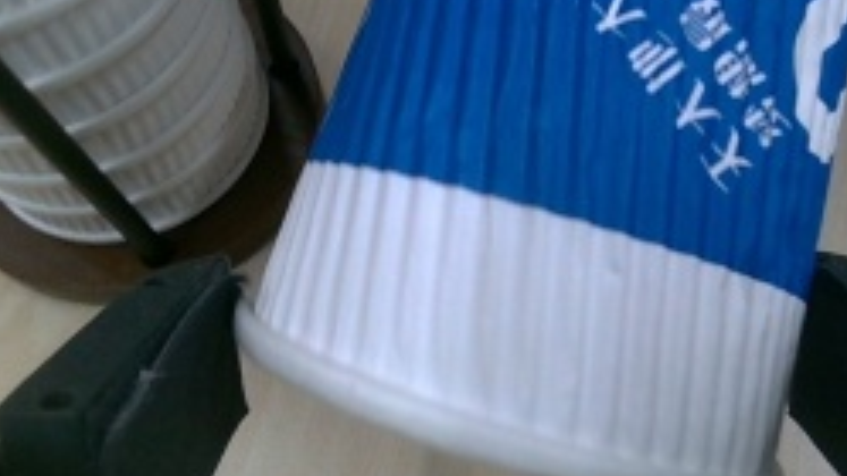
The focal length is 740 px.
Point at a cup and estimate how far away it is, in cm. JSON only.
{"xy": [532, 294], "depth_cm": 7.0}
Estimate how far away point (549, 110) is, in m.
0.073
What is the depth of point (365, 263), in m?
0.074
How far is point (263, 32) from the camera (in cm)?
19.6
